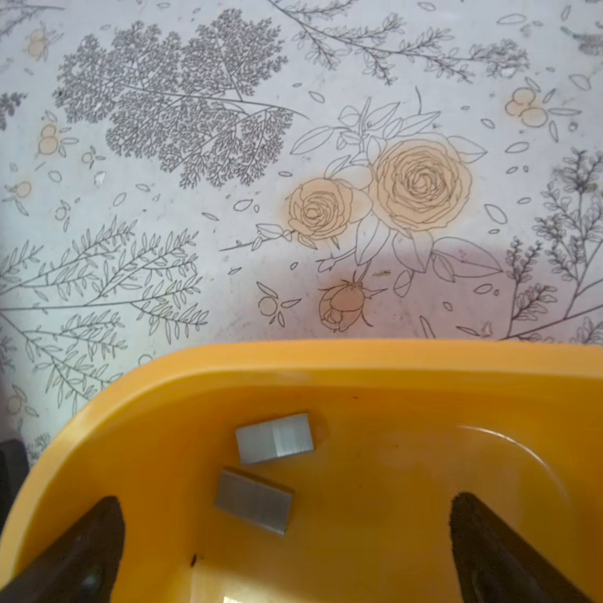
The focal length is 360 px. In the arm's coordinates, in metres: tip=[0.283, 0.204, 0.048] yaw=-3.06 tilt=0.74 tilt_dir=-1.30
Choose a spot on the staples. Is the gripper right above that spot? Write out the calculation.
Staples: at (273, 445)
Where the gripper would land: (300, 490)
Offset right in the image ≈ -0.008 m
Offset up in the image ≈ 0.015 m
Image right, in the arm's axes = (cos(yaw), sin(yaw)) = (cos(-3.06), sin(-3.06)) = (-0.997, -0.082)
Image up, in the arm's axes = (-sin(yaw), cos(yaw)) = (0.082, -0.997)
Move = offset right · image right + offset up · image up = -0.008 · (-0.997, -0.082) + 0.015 · (0.082, -0.997) = (0.009, -0.014) m
New position = tip + move = (0.283, 0.204) + (0.009, -0.014) = (0.292, 0.190) m
Length of the move = √(0.009² + (-0.014)²) = 0.017 m
Lined up (within 0.02 m)? 0.017 < 0.02, so yes
